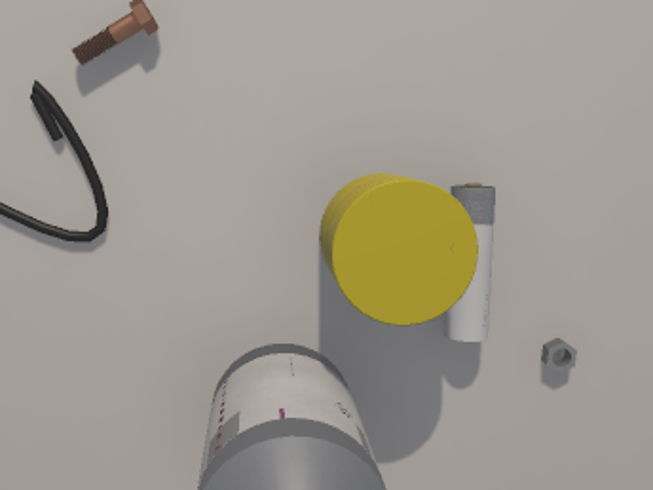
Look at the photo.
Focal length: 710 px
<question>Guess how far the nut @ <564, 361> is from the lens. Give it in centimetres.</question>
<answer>The camera is 32.1 centimetres from the nut @ <564, 361>.</answer>
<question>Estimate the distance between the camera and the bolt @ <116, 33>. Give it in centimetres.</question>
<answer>Roughly 27.6 centimetres.</answer>
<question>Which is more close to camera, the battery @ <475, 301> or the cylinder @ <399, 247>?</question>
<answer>The cylinder is closer.</answer>
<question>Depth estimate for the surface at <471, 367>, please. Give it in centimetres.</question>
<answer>Estimated at 32.1 centimetres.</answer>
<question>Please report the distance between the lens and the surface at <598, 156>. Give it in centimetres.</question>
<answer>The camera is 31.3 centimetres from the surface at <598, 156>.</answer>
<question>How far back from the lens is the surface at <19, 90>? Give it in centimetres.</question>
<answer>That's 28.4 centimetres.</answer>
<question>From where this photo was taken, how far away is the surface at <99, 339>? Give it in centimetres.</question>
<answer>I'd estimate 30.3 centimetres.</answer>
